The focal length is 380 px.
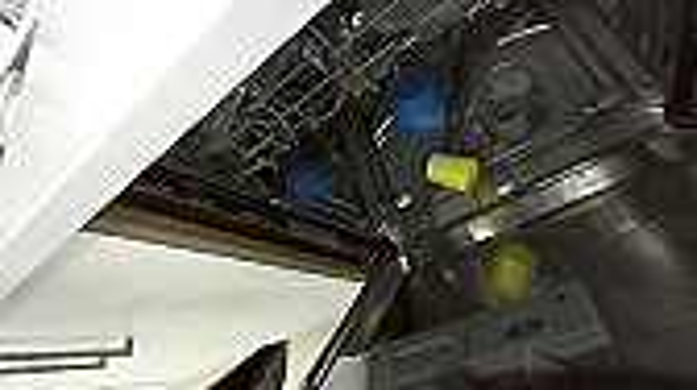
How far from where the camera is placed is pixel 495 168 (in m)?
0.752

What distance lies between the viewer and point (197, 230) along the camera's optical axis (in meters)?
0.510

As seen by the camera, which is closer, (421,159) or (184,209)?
(184,209)

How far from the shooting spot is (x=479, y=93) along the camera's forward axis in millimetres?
799

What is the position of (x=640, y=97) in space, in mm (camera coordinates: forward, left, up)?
(582, -456, 152)

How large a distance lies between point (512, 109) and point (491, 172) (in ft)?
0.432

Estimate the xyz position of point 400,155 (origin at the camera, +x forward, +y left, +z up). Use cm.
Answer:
(91.4, -12.8, 9.6)

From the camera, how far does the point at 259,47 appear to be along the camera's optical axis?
21.6 centimetres

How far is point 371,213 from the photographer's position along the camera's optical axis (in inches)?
32.79

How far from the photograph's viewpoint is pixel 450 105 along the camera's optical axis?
2.776ft

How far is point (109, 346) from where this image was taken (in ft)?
2.619

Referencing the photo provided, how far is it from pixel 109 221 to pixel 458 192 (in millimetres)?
621

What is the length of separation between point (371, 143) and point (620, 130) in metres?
0.504

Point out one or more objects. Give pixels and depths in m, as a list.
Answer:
- yellow bowl [454, 172]: 0.760 m
- bright blue bowl [416, 97]: 0.881 m

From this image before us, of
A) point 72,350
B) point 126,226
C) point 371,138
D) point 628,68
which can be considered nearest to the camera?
point 126,226

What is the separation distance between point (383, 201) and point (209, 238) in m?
0.432

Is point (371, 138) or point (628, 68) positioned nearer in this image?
point (628, 68)

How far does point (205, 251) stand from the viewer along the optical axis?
51.8cm
